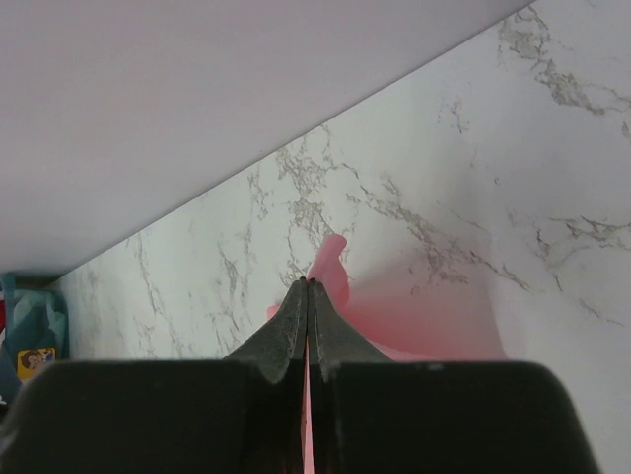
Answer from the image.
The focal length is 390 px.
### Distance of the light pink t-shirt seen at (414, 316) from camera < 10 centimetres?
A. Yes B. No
B. No

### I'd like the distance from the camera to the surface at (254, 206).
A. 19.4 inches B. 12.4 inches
B. 12.4 inches

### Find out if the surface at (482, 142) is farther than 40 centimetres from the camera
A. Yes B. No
B. No

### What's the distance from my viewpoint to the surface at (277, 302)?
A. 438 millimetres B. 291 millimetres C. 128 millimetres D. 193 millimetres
B. 291 millimetres

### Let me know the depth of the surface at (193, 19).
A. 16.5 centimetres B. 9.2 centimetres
A. 16.5 centimetres

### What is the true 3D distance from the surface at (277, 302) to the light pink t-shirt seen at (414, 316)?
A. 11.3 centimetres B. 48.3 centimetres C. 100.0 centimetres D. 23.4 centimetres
A. 11.3 centimetres

